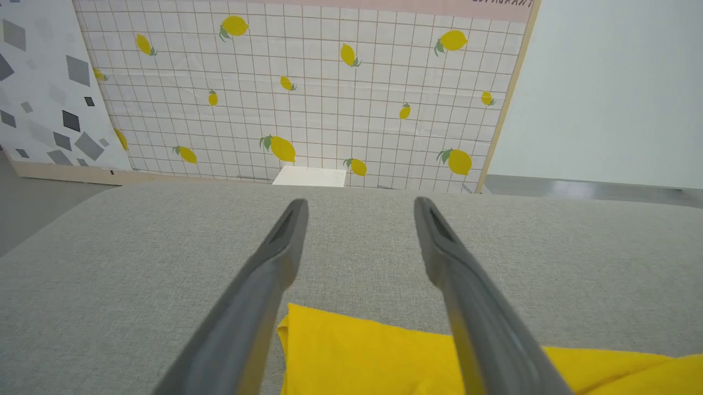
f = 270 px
Estimate the distance from the camera to the wood-framed panel at (330,83). -> About 31.1 inches.
Estimate the distance from the camera to the surface at (203,235). -> About 11.9 inches.
Estimate the distance from the camera to the surface at (91,152). -> About 38.0 inches.
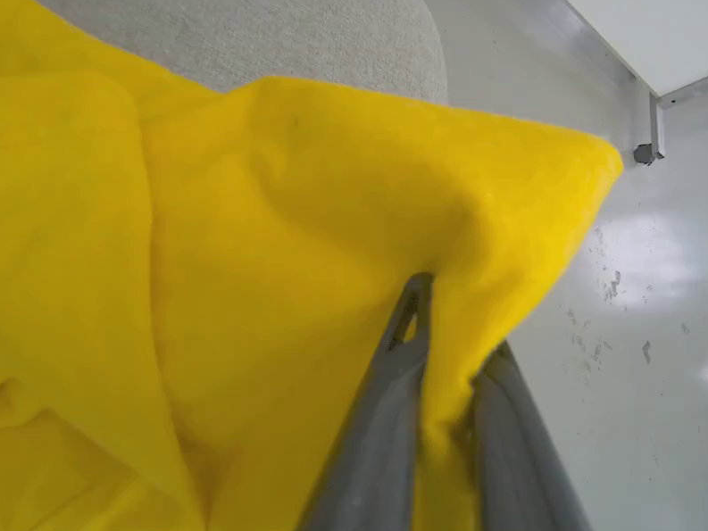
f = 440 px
Estimate the distance from the camera to the floor at (658,328). -> About 40.2 inches.
Estimate the distance from the camera to the surface at (624,251). -> About 39.7 inches.
Estimate the distance from the camera to the surface at (266,176). -> About 5.1 inches.
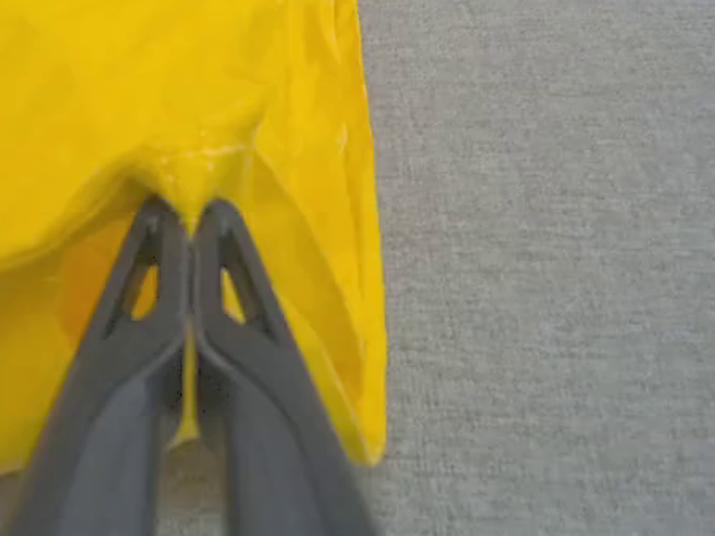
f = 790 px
Estimate the distance from the camera to the garment at (31,55). -> About 9.1 inches.
Estimate the distance from the camera to the surface at (402,437). -> About 6.9 inches.
Estimate the distance from the camera to the surface at (575,236). -> About 8.2 inches.
